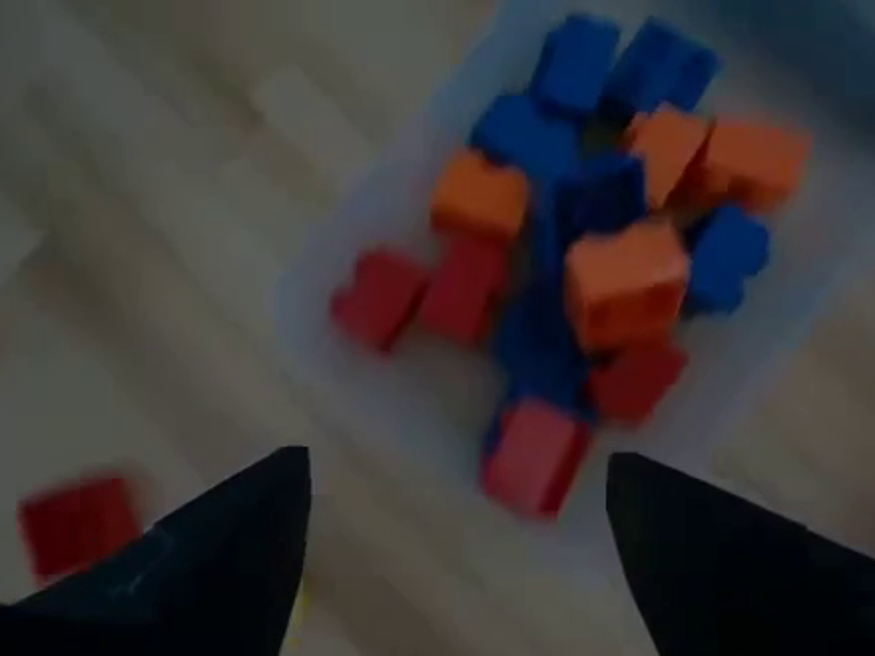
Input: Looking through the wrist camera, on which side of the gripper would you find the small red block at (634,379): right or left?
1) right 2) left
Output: 1)
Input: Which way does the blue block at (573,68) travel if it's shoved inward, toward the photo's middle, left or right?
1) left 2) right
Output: 1)
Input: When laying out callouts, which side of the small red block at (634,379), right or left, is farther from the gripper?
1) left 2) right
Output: 2)
